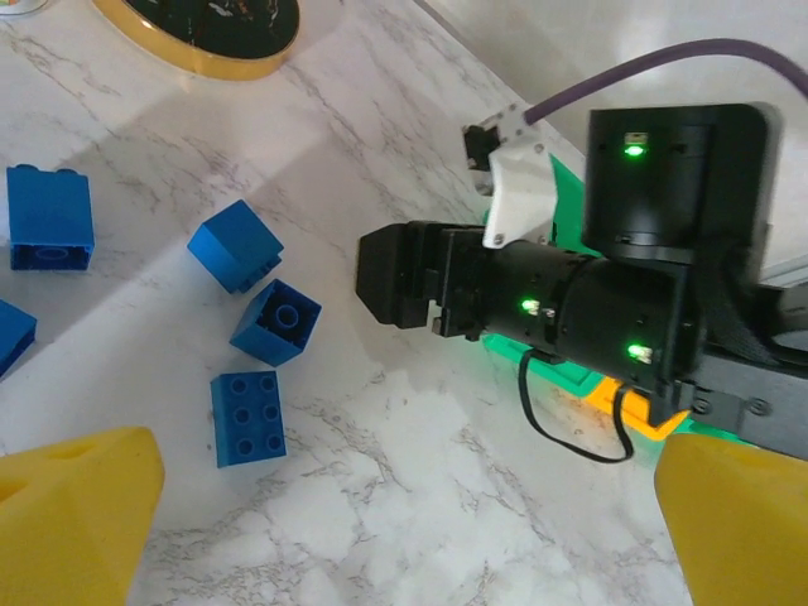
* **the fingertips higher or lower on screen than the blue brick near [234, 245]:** lower
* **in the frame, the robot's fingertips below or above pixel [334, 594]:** above
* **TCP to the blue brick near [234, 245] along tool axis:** 18.7 cm
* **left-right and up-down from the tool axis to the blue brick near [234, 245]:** 9.9 cm left, then 3.7 cm down
